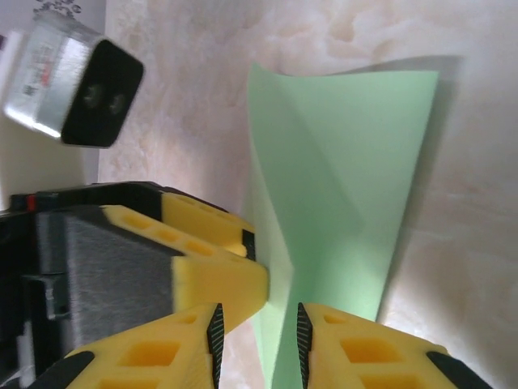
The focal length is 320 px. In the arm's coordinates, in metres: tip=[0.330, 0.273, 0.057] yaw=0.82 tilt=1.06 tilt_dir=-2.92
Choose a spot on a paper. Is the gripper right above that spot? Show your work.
Paper: at (337, 139)
Spot straight below the gripper: (358, 297)
Gap right in the picture ≈ -0.007 m
Gap up in the picture ≈ 0.060 m
Picture right, in the arm's axes = (cos(yaw), sin(yaw)) = (cos(0.82), sin(0.82)) = (0.682, 0.731)
Picture up, in the arm's axes = (-sin(yaw), cos(yaw)) = (-0.731, 0.682)
Move = gap right · picture right + gap up · picture up = -0.007 · (0.682, 0.731) + 0.060 · (-0.731, 0.682) = (-0.049, 0.036) m
New position = tip + move = (0.330, 0.273) + (-0.049, 0.036) = (0.281, 0.309) m
Distance to move = √((-0.049)² + 0.036²) = 0.061 m
Lined up (within 0.02 m)? 0.061 ≥ 0.02, so no
